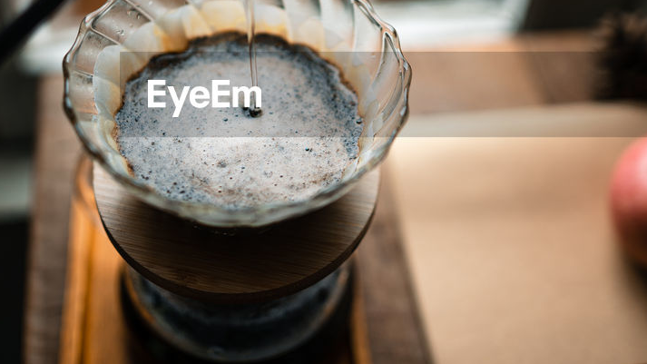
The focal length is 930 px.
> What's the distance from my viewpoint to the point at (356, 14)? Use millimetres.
362 mm
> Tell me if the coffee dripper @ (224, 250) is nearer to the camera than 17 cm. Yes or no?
No
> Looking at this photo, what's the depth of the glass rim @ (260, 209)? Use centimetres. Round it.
30 cm
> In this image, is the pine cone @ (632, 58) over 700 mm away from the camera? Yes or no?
No
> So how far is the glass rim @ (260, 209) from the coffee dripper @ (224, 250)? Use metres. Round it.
0.05 m
